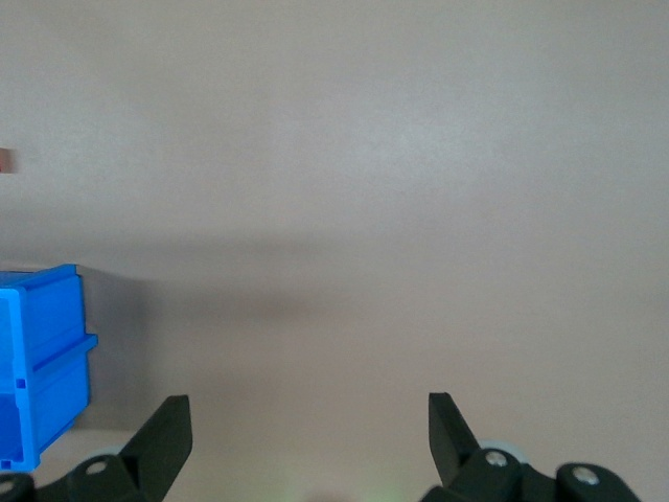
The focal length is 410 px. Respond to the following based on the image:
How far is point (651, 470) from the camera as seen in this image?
0.672 metres

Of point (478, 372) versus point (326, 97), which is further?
point (478, 372)

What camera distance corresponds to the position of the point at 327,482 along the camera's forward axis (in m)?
0.690

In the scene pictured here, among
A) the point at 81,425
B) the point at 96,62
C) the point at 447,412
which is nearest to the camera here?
the point at 447,412

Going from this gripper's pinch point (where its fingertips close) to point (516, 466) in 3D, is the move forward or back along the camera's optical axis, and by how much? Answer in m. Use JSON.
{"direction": "back", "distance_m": 0.063}

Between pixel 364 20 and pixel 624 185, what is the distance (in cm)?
45.2

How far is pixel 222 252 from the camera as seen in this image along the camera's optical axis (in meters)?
0.628

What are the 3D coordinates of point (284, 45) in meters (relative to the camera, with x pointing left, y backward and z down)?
(0.075, -0.575, -0.296)

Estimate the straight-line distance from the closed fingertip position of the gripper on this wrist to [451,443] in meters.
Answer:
0.064

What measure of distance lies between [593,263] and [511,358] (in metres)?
0.193

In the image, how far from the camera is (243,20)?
0.571m

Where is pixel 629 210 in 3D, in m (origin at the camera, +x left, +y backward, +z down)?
(-0.440, -0.602, -0.063)

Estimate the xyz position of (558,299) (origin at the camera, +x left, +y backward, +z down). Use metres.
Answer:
(-0.346, -0.628, 0.073)

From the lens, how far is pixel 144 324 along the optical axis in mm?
651

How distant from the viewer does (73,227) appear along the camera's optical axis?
0.626 meters

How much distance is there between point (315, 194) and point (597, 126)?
424 mm

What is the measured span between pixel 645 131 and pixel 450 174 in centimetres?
28.7

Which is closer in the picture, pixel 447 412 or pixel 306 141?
pixel 447 412

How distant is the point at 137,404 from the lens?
674mm

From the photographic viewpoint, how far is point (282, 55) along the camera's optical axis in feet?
1.896

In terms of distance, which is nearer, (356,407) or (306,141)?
(306,141)

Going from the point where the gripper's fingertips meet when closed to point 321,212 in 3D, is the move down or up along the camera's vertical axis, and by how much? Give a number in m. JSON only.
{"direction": "up", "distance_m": 0.120}

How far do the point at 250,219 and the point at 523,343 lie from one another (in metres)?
0.472

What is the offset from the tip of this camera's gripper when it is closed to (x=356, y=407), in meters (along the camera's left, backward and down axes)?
(-0.044, -0.502, 0.195)

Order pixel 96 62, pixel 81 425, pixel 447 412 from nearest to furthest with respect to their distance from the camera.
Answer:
1. pixel 447 412
2. pixel 96 62
3. pixel 81 425

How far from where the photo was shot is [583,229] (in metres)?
0.609

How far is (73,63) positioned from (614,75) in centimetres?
78.0
